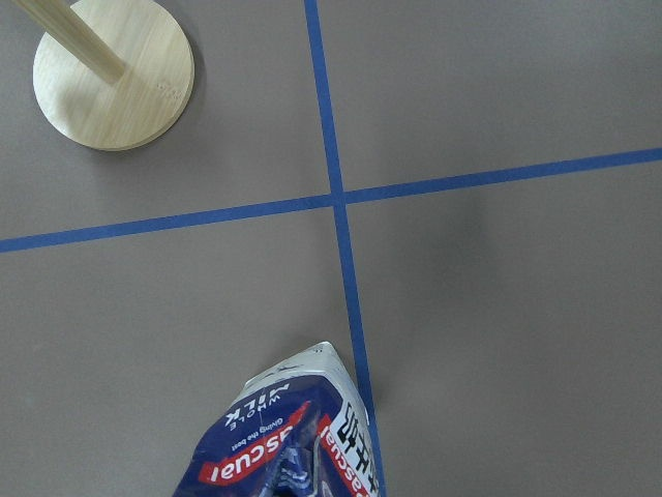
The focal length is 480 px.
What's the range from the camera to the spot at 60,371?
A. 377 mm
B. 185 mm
A
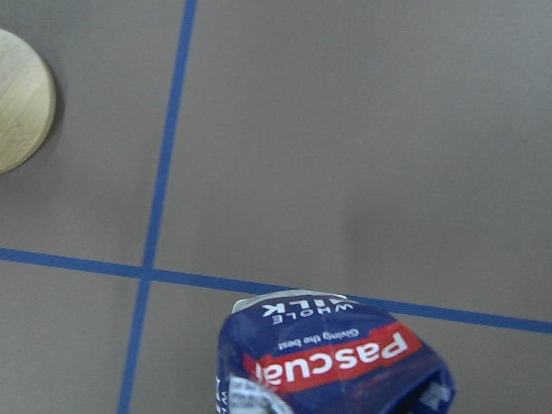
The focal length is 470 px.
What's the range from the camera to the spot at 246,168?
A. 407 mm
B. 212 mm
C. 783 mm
A
